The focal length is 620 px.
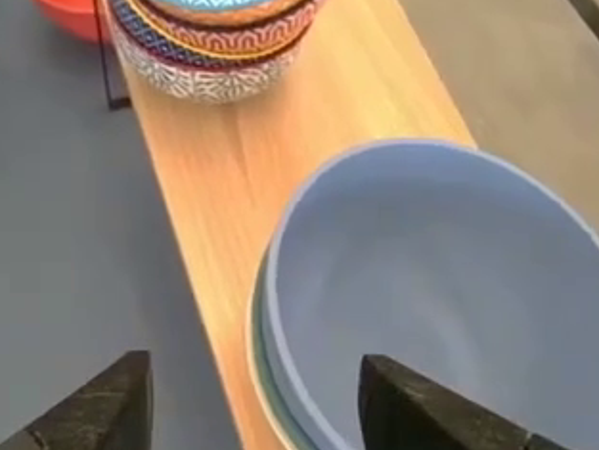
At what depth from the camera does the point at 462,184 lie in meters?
0.265

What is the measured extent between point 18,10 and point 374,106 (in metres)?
0.413

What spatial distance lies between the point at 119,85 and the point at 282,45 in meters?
0.306

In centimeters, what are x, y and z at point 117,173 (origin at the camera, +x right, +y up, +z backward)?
(-16.3, 4.6, -53.6)

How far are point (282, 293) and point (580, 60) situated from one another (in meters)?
1.835

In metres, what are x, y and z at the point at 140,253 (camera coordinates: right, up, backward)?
(-0.134, -0.024, -0.503)

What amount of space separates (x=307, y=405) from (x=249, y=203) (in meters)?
0.188

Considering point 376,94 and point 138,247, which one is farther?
point 138,247

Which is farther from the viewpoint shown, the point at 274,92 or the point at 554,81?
the point at 554,81

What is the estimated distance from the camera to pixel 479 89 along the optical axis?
172.8 cm

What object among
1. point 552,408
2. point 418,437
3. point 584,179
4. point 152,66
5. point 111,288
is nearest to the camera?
point 418,437

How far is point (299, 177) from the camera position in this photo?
0.378 meters

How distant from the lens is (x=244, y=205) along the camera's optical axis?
1.199 feet

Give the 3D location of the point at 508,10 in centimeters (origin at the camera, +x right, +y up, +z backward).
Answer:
(57.2, 59.9, -189.0)

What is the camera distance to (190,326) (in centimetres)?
48.3

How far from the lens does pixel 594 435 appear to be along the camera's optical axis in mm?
222

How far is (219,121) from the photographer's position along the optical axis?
385 mm

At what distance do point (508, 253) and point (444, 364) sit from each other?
2.14 inches

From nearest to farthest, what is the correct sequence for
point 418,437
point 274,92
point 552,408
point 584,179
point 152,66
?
1. point 418,437
2. point 552,408
3. point 152,66
4. point 274,92
5. point 584,179

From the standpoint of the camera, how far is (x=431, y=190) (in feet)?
0.879

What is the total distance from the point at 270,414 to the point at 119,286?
303 mm

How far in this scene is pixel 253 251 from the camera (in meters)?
0.353

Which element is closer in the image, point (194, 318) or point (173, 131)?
point (173, 131)
